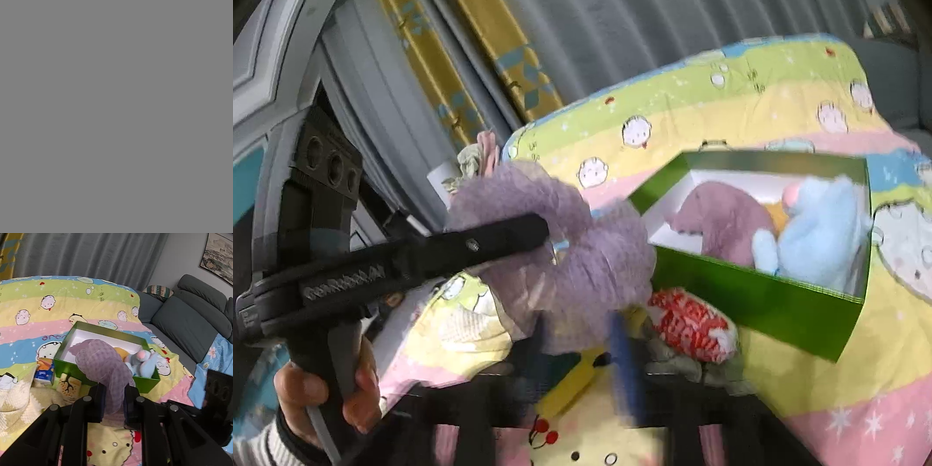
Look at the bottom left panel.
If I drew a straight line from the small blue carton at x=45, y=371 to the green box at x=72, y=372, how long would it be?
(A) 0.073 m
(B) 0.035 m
A
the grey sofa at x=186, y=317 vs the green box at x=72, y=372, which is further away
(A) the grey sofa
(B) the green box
A
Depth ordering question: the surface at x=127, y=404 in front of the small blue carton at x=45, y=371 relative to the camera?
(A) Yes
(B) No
A
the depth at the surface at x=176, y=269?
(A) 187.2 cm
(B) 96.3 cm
B
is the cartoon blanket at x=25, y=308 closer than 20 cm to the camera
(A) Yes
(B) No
B
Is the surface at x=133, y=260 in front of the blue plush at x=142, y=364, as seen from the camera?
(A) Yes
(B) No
B
